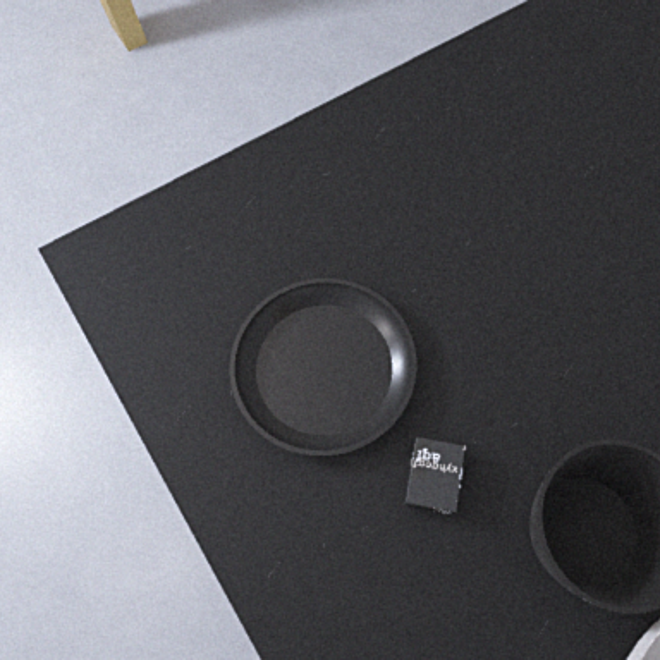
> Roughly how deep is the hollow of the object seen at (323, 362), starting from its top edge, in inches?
0.6
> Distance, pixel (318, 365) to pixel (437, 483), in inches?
6.2
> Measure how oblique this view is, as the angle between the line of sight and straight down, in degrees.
21
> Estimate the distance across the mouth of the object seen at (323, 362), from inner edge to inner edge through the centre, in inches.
6.5
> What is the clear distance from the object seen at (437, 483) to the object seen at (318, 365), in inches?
0.9
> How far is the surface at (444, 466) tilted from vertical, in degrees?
90
